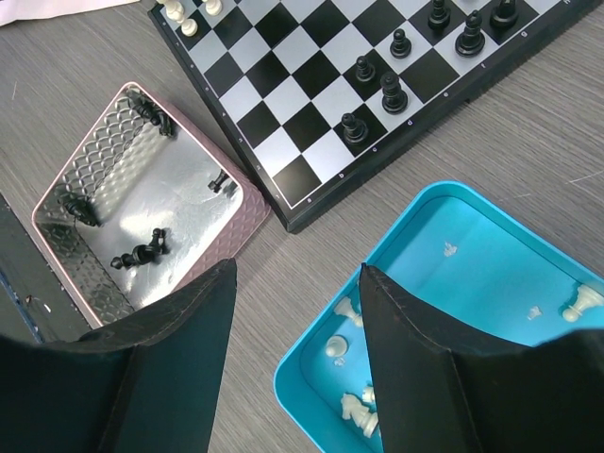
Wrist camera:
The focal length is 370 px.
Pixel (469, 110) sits 11 in from the camera.
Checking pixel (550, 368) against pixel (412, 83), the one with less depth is pixel (550, 368).
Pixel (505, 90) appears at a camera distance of 11 in.
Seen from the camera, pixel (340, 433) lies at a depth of 10 in.
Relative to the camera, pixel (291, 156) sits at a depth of 12 in.
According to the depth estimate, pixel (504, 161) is 10 in from the camera.
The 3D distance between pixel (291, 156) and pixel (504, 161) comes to 6 in.
